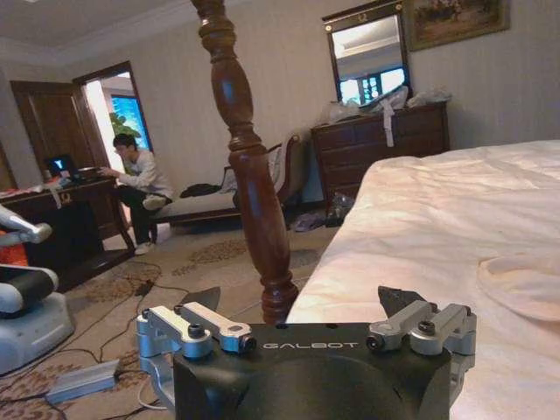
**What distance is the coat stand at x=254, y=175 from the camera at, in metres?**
0.74 m

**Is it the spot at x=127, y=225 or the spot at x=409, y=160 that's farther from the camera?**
the spot at x=127, y=225

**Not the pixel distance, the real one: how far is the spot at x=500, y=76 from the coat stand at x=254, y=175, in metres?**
3.33 m

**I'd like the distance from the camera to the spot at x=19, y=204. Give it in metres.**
2.36 m

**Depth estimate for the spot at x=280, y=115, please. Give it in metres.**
3.76 m

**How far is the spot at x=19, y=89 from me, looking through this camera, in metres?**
3.75 m

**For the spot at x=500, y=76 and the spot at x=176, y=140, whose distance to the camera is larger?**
the spot at x=176, y=140

